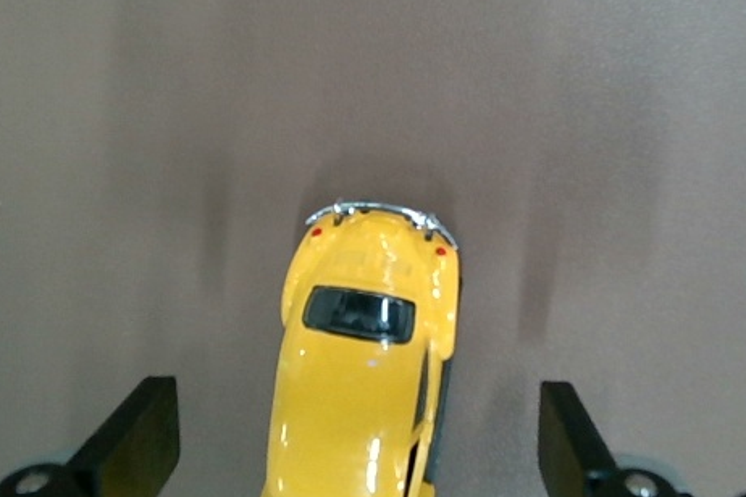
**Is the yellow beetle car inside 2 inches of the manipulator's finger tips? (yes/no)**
yes

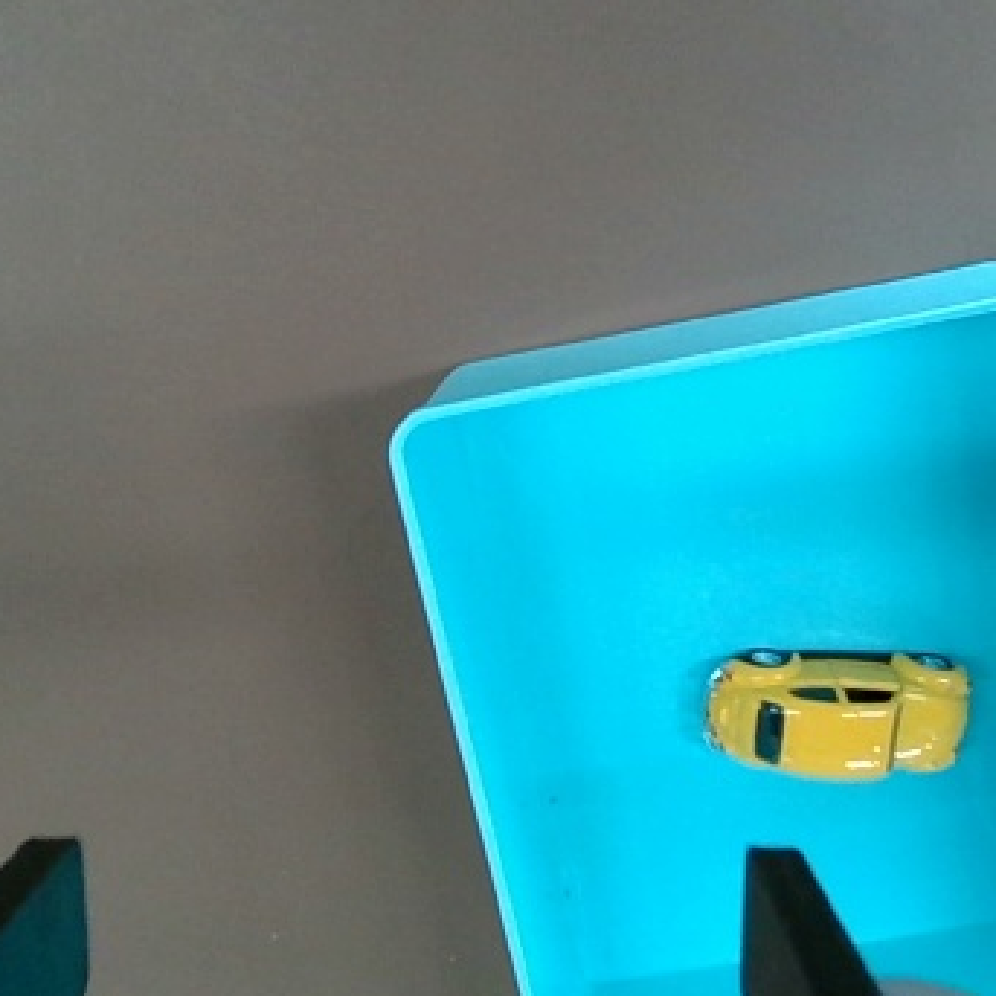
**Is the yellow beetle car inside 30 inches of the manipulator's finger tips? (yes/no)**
yes

